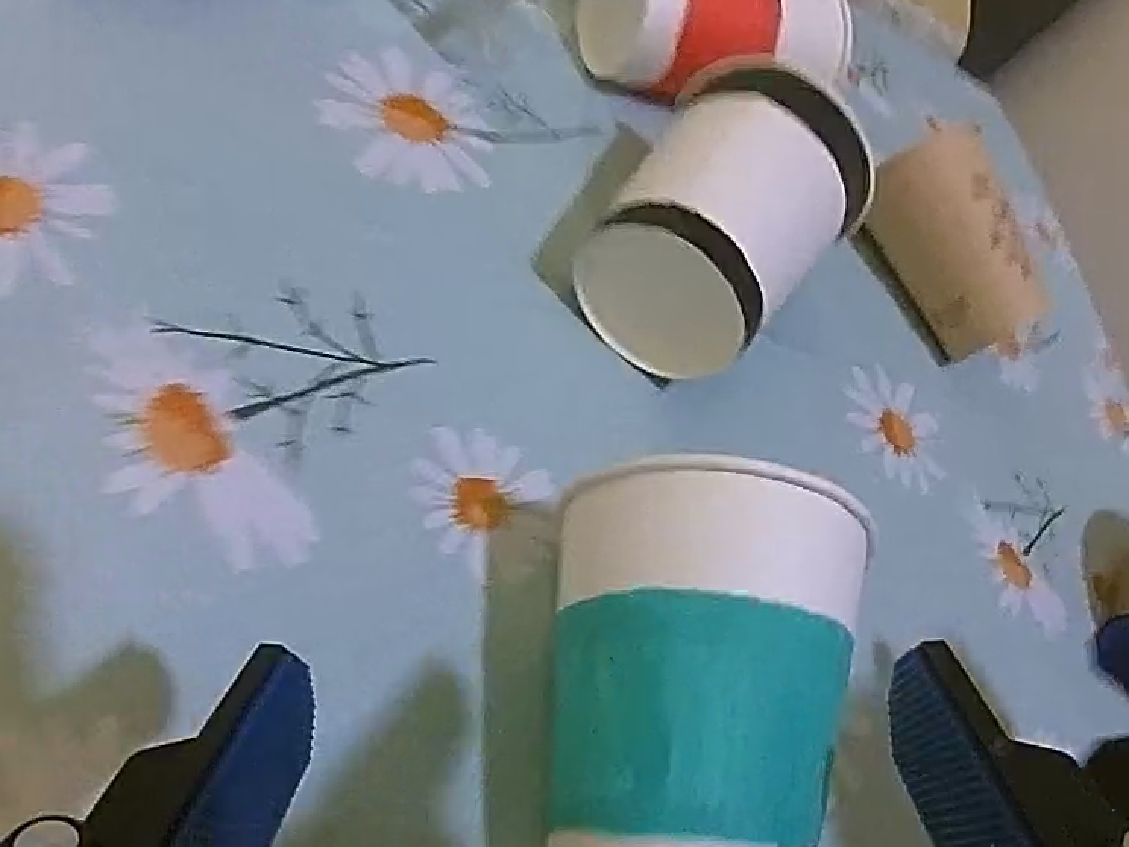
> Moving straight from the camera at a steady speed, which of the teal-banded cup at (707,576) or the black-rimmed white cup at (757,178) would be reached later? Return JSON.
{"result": "the black-rimmed white cup"}
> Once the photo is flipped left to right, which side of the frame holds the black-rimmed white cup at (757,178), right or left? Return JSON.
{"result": "left"}
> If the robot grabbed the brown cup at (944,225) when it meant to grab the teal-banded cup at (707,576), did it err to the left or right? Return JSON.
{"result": "right"}
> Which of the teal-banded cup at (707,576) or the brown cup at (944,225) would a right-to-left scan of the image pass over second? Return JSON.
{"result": "the teal-banded cup"}
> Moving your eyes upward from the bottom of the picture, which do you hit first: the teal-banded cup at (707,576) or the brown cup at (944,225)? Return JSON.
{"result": "the teal-banded cup"}
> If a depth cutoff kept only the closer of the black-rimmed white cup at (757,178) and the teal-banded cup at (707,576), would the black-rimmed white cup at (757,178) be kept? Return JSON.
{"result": "no"}
